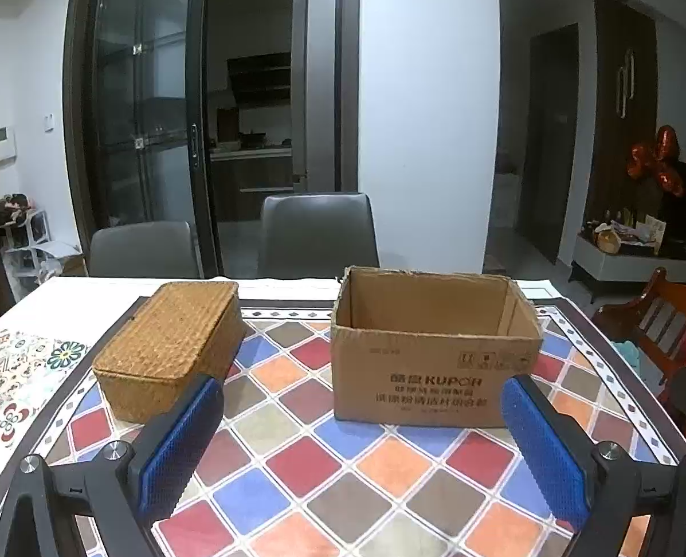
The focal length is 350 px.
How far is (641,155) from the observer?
1.77 metres

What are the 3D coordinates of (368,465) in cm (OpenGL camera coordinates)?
(2.7, -21.5, -36.6)

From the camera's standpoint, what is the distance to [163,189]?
5.316 ft

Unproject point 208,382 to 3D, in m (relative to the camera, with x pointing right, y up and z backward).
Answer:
(-0.044, -0.034, -0.106)

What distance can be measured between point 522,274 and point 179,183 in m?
2.44

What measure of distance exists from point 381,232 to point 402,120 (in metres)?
0.50

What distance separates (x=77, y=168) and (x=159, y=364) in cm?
177.1

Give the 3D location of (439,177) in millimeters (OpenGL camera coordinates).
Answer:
(407, 433, -1425)

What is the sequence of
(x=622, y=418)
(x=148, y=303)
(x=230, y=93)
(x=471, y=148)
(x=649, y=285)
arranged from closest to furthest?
(x=622, y=418) → (x=148, y=303) → (x=649, y=285) → (x=471, y=148) → (x=230, y=93)

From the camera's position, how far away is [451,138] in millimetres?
1349

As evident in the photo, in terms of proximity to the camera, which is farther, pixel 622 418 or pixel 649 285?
pixel 649 285

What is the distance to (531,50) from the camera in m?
2.64

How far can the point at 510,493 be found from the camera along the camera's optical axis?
30.8 cm

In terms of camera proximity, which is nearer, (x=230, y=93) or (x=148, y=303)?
(x=148, y=303)

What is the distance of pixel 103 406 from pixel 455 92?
4.978 ft

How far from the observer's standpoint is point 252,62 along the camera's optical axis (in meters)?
3.02

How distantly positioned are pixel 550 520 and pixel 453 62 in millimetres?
1501

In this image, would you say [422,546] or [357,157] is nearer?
[422,546]

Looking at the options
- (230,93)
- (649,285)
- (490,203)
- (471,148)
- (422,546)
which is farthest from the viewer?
(230,93)

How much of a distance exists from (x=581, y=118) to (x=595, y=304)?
4.658ft

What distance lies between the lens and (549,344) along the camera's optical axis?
555 millimetres

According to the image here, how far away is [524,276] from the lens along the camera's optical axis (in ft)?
8.11

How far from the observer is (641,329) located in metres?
0.71
